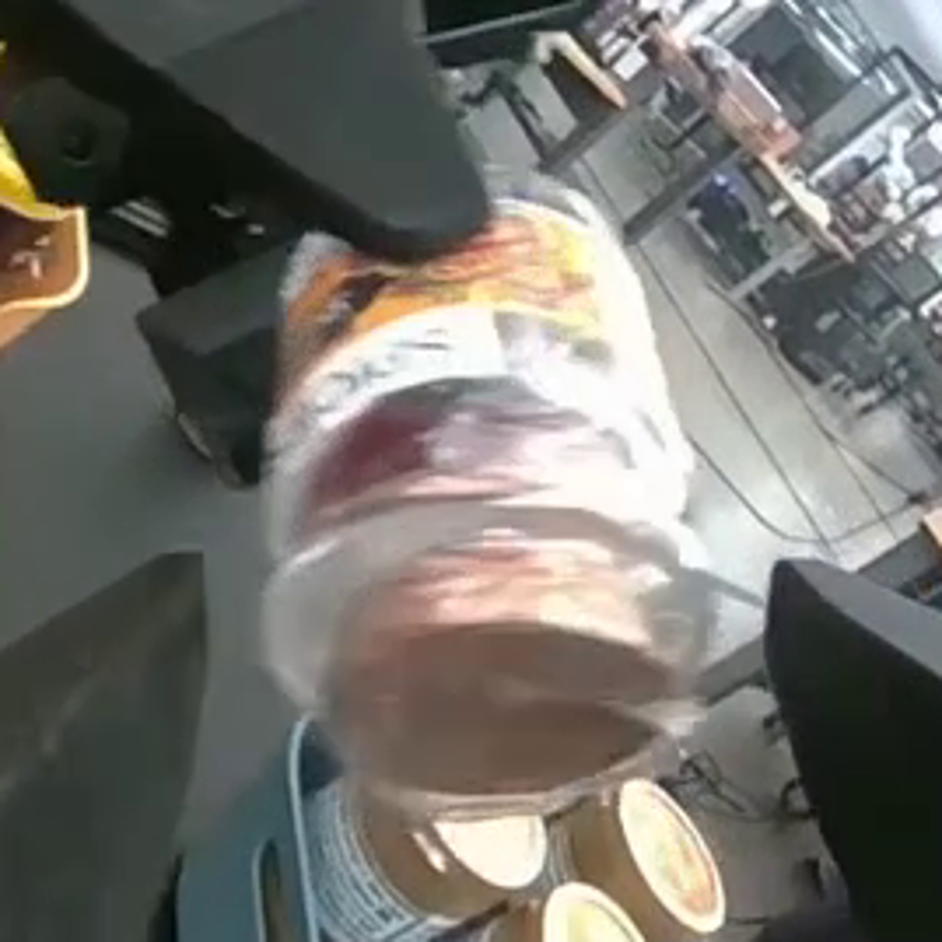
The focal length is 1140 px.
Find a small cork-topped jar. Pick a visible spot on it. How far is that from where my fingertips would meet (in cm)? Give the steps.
Where the fingertips would meet: pixel (487, 595), depth ~ 10.9 cm
Small cork-topped jar: pixel (407, 873), depth ~ 33.7 cm
Forward = object depth - fingertip depth = 33.7 - 10.9 = 22.8 cm
Right of the fingertips ~ -0.1 cm
Down from the fingertips ~ 12.2 cm
Total distance = sqrt(forward**2 + right**2 + down**2) = sqrt(22.8**2 + (-0.1)**2 + 12.2**2) = 25.9 cm
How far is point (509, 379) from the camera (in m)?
0.108
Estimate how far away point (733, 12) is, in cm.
375.8
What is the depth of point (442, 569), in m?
0.098
